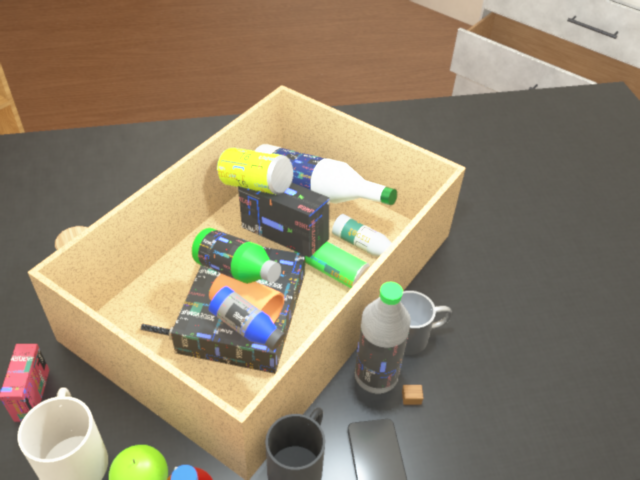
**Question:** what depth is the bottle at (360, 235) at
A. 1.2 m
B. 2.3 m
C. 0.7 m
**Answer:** A. 1.2 m

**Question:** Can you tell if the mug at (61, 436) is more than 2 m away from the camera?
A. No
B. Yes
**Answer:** A. No

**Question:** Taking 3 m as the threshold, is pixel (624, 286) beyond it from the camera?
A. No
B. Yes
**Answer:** A. No

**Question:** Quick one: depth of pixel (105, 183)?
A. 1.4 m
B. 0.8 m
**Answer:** A. 1.4 m

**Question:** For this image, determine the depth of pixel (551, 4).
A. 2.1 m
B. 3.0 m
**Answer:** A. 2.1 m

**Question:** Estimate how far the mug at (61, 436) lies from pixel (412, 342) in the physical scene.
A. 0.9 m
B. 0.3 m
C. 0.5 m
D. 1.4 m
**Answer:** C. 0.5 m

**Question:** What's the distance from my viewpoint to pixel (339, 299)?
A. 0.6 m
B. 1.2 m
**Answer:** B. 1.2 m

